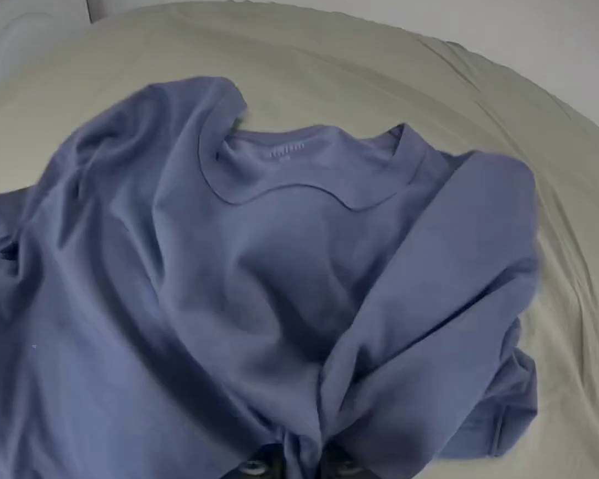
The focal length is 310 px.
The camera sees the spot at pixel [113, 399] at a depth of 4.5 inches.
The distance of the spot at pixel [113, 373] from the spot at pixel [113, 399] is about 0.5 inches.
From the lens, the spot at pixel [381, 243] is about 6.7 inches away.
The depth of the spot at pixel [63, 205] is 6.6 inches.
